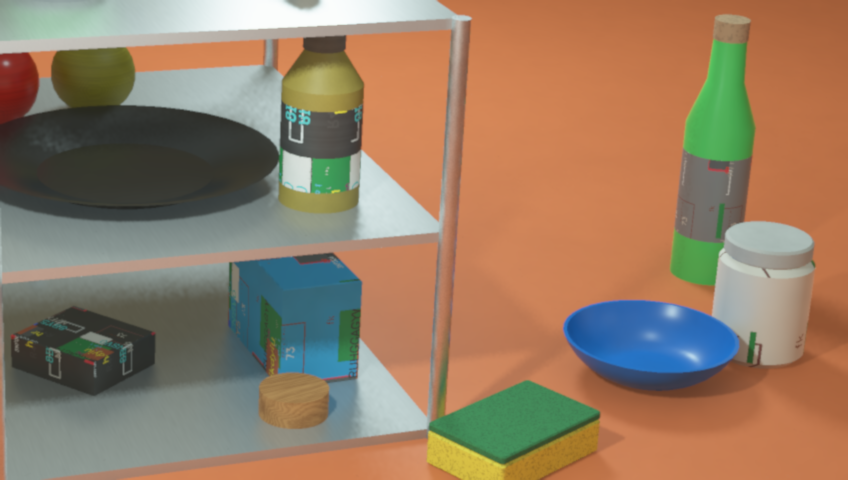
**Question:** Camera distance of the jar at (765, 291), in feet? Leave out the unit.
**Answer:** 5.0

**Question:** The spot at pixel (251, 125) from the jar at (765, 291), distance, in feet? Leave out the unit.
**Answer:** 1.4

**Question:** What depth does the camera see the bowl at (650, 343) at, in feet? Leave out the unit.
**Answer:** 5.1

**Question:** Report the depth value at the box at (83, 350). (in feet) Leave out the unit.
**Answer:** 4.7

**Question:** What's the range from the camera to the plate at (131, 156), in feet? Leave out the unit.
**Answer:** 4.8

**Question:** From this vantage point, how far off is the spot at pixel (326, 241), in feet? Leave out the unit.
**Answer:** 4.3

